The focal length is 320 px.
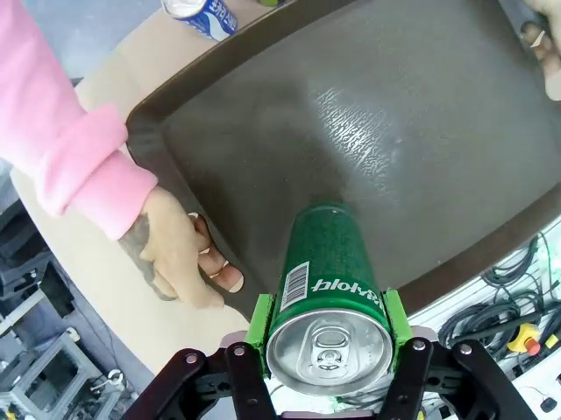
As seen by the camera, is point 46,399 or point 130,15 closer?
point 130,15

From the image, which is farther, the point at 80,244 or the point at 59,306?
the point at 59,306

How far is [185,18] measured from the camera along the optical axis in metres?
0.259

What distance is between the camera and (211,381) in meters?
0.101

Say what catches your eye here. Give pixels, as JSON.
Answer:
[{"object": "green can", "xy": [328, 262]}]

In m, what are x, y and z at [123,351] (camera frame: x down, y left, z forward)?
(0.836, 1.066, 1.786)

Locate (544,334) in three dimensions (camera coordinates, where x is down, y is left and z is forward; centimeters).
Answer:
(33.3, -78.5, 68.5)

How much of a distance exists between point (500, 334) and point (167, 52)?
0.966 meters

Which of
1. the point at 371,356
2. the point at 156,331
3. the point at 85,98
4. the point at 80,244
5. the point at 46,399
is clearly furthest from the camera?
the point at 46,399

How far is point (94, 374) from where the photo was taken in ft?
5.661

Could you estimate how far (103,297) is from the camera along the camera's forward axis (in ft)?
1.768

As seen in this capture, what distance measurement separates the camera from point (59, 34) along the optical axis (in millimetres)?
1173

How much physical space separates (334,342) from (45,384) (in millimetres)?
2812

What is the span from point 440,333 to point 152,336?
0.655 metres

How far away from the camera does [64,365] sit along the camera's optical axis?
1.659 m

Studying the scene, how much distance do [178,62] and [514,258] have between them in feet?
2.574

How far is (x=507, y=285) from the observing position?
2.076 feet

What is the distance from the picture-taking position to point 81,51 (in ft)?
3.978
